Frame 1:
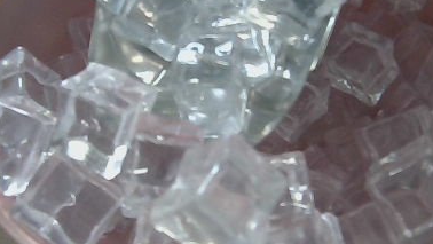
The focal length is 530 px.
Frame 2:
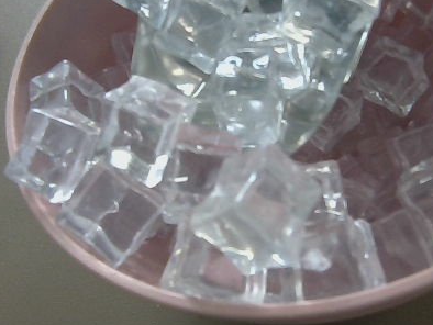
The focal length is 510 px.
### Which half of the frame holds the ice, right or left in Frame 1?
Left.

